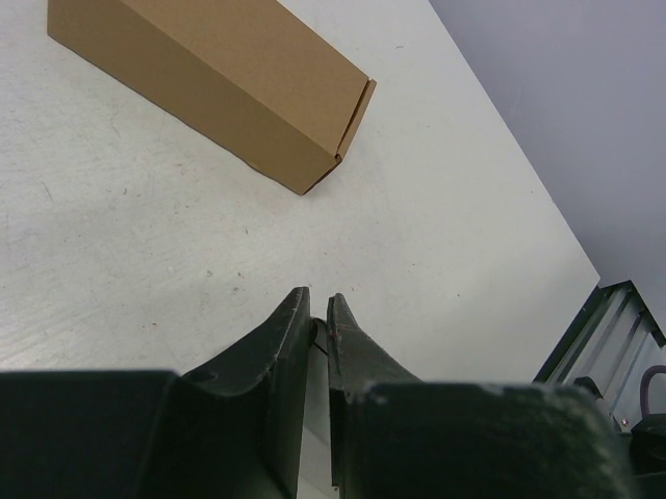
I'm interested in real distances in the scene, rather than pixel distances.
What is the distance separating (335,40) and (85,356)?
0.337m

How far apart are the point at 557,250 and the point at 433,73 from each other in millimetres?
244

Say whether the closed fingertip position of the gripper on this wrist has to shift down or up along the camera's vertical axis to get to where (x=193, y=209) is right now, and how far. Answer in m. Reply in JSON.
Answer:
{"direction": "up", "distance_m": 0.044}

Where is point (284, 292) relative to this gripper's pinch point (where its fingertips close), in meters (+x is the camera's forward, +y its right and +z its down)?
(0.108, -0.024, 0.007)

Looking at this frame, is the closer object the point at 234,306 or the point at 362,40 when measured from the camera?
the point at 234,306

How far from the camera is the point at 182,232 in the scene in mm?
235

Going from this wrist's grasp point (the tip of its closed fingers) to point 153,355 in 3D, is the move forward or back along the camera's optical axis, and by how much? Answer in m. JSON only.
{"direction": "forward", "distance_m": 0.054}

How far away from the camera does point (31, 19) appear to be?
0.231 meters

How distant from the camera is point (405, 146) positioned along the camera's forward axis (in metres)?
0.380

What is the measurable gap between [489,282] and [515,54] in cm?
34.3

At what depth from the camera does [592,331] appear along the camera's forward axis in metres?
0.448

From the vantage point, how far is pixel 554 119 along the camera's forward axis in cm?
52.7

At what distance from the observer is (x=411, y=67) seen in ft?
1.433

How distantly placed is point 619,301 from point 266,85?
50.7 centimetres

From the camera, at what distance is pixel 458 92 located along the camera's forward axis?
47.1cm

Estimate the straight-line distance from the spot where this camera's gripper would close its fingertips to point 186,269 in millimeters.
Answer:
109

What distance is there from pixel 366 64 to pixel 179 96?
0.216m

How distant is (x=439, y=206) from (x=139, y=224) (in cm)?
25.6

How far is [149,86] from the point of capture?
0.795 feet

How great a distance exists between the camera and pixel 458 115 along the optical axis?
451mm

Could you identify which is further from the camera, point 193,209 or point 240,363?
point 193,209

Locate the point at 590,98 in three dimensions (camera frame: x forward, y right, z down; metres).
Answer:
(0.492, 0.316, -0.190)

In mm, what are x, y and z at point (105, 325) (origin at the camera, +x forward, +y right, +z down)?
(197, -109, 35)

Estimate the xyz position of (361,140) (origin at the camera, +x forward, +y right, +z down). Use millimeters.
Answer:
(349, 26, -97)

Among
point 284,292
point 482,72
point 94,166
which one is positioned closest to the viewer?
point 94,166

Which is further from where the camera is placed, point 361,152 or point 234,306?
point 361,152

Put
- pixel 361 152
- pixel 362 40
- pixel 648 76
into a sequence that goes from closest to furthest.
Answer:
pixel 361 152
pixel 362 40
pixel 648 76
